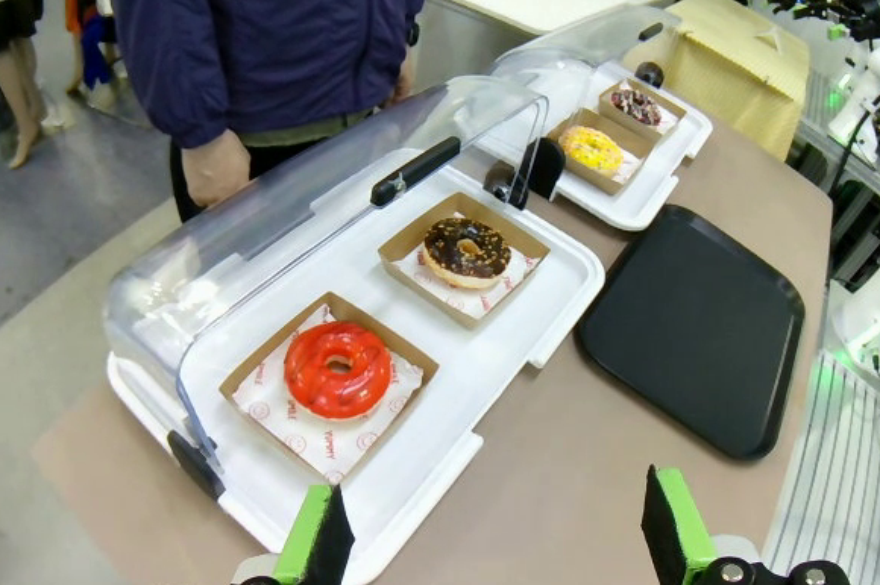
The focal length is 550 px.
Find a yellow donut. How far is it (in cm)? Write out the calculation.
Pixel: (586, 144)
Edges: (564, 133), (619, 163)
Size in the image = √((619 - 564)² + (163 - 133)²) = 63 px
Actual size ≈ 8.9 cm
Depth = focal length · actual size / size in the image = 550 · 8.9 / 63 = 77.7 cm
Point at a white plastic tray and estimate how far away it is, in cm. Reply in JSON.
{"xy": [404, 478], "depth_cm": 44.7}
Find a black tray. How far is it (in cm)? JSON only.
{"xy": [694, 322], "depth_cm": 62.4}
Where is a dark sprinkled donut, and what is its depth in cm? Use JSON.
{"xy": [633, 103], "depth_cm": 85.7}
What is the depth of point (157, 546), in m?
0.375
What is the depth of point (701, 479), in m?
0.495
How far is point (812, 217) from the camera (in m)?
0.839
